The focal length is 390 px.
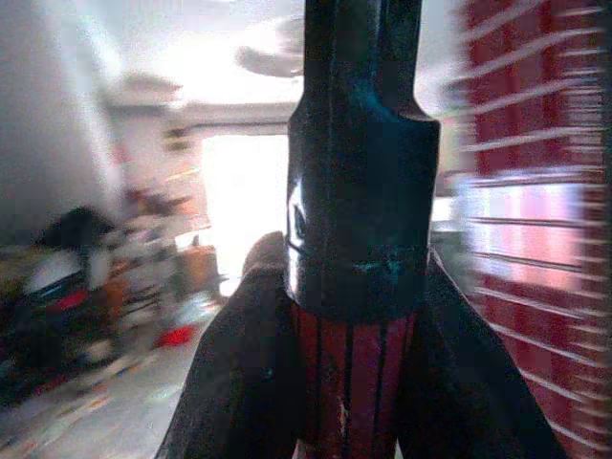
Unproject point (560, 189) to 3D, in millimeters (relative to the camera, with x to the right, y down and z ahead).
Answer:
(285, -46, 439)

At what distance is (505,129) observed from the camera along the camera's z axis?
0.498 meters

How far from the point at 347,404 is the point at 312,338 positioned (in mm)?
12

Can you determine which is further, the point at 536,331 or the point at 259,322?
the point at 536,331

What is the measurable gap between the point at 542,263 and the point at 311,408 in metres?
0.495

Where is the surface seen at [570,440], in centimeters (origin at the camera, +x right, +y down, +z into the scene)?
(31.3, 25.1, 46.5)

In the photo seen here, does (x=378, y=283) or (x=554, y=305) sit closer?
(x=378, y=283)

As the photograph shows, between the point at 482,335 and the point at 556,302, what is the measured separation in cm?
48.6

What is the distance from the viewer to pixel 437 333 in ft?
0.191

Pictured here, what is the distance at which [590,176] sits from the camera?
408mm

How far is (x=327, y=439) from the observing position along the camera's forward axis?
66 millimetres

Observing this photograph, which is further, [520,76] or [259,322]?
[520,76]

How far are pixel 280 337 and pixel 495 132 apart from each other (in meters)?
0.537

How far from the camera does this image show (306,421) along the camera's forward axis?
6.5cm

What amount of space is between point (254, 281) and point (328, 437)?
2.9 cm

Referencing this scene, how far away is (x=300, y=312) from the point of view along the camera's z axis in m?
0.061

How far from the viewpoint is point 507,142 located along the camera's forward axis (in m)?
0.498

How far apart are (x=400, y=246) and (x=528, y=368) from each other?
22.10 inches

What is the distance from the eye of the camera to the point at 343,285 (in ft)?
0.188

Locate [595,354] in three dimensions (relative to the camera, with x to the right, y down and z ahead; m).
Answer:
(0.313, 0.135, 0.424)

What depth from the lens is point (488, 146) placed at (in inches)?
20.71
